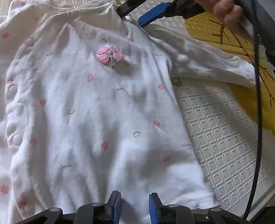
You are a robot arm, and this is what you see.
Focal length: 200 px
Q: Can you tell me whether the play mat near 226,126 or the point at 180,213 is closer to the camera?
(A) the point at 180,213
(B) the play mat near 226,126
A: A
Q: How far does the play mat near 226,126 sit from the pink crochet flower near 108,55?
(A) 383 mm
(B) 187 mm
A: B
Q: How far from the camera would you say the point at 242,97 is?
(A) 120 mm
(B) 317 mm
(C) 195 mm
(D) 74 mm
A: B
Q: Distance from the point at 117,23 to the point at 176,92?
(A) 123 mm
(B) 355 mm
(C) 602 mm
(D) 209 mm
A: A
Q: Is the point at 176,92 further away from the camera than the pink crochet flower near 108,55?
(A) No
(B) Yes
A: B
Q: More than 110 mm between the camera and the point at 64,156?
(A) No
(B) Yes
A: B
